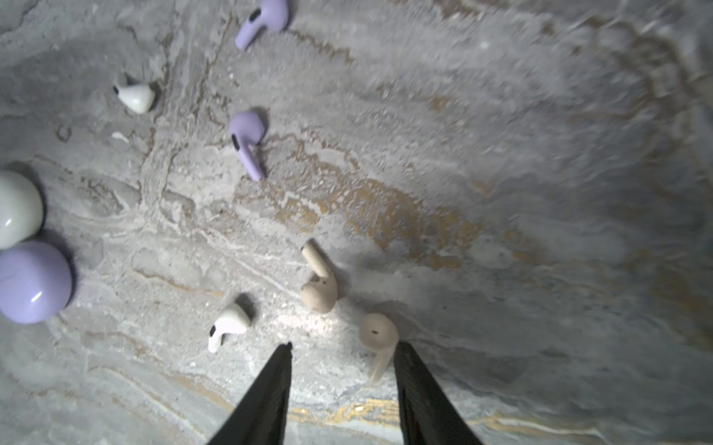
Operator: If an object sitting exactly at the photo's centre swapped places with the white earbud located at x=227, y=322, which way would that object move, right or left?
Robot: left
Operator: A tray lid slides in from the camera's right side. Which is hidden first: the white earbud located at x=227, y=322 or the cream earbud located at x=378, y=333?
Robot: the cream earbud
